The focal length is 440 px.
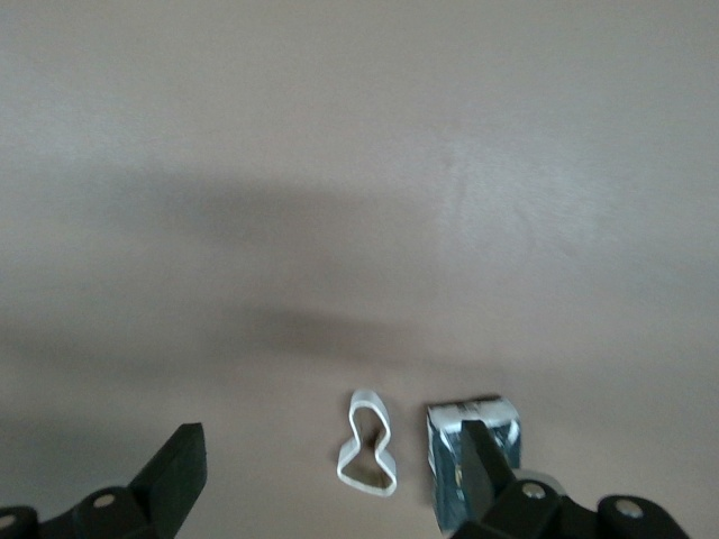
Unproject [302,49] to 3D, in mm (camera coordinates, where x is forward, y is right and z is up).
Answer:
(246, -34, 126)

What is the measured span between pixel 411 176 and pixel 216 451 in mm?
217

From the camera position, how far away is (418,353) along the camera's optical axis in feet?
0.887

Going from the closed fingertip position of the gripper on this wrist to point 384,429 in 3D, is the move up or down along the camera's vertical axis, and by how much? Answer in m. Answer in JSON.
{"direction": "down", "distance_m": 0.040}

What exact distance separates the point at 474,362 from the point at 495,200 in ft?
0.327

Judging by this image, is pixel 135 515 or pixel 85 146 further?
pixel 85 146

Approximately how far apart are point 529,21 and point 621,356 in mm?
204

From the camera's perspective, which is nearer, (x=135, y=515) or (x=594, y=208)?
(x=135, y=515)

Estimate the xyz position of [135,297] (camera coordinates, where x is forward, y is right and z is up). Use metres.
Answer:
(0.271, -0.142, -0.016)

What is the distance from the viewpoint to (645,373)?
0.266 m

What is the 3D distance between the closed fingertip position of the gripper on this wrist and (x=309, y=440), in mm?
130

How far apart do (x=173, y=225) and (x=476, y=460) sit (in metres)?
0.219

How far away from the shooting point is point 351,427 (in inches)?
10.99

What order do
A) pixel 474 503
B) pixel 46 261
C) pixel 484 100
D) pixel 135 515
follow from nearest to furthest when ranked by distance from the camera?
pixel 135 515
pixel 474 503
pixel 484 100
pixel 46 261

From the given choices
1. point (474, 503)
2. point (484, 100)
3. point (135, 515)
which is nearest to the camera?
point (135, 515)

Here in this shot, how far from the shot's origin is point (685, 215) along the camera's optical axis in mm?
251

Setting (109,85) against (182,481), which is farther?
(109,85)

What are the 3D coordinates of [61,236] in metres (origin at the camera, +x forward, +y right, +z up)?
(0.266, -0.186, 0.022)

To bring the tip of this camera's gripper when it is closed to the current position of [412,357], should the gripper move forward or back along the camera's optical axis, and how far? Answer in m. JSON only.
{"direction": "forward", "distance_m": 0.107}

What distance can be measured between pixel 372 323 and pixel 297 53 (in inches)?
6.46

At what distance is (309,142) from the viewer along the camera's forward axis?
25.3cm

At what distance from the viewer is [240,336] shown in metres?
0.272

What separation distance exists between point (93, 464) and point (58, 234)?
154 mm

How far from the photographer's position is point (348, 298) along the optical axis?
26.7 centimetres

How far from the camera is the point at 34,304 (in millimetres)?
273

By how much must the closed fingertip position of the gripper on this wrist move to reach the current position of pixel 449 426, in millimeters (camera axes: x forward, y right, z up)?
(84, 61, -29)

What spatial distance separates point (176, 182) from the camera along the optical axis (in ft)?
0.851
